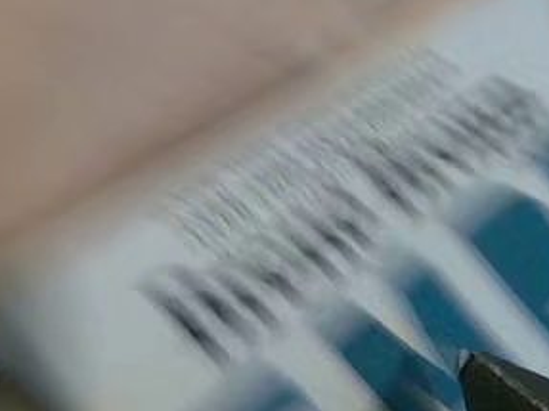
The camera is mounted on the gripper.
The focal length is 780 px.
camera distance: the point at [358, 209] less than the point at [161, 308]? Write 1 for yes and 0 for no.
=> 0
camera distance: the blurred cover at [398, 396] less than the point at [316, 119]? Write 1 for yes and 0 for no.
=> 1
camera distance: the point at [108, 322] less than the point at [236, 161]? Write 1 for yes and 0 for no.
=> 1
